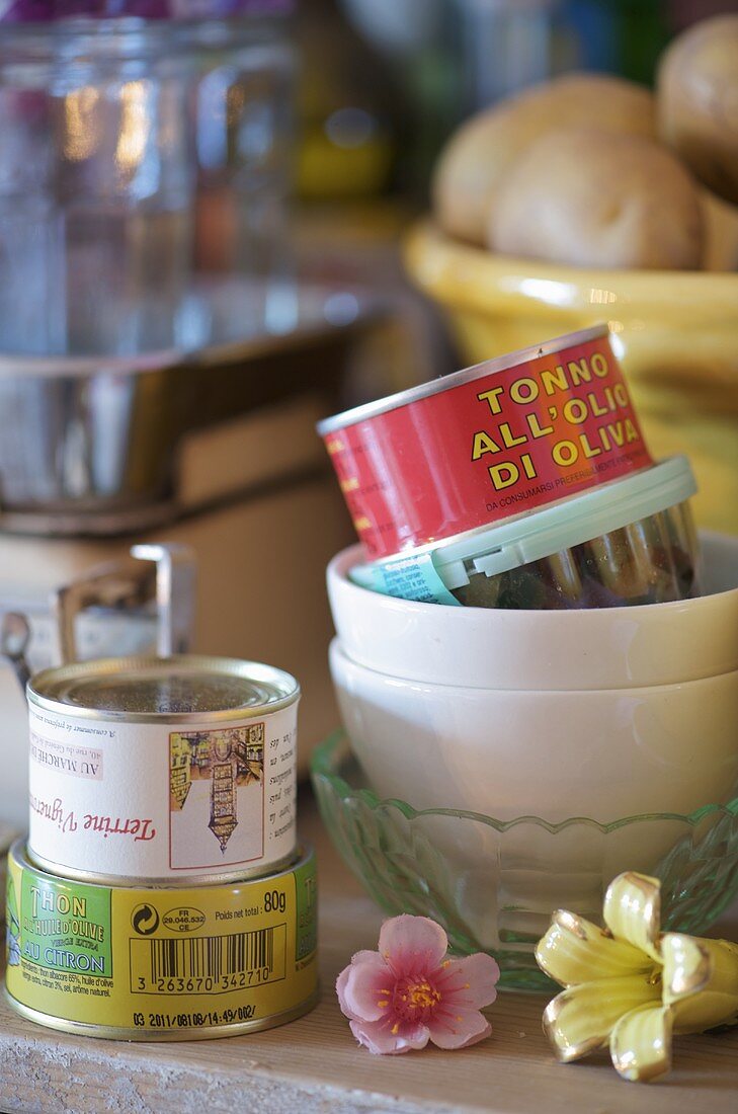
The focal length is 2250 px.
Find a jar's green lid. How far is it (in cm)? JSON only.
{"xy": [554, 527], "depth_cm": 59.2}
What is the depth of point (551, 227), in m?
0.708
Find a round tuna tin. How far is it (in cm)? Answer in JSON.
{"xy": [485, 443], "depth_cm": 59.9}
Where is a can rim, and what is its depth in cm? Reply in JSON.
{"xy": [148, 886], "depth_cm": 57.4}
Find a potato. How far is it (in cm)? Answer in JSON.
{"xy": [516, 134], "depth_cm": 77.4}
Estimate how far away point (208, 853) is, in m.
0.577
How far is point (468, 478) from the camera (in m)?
0.599
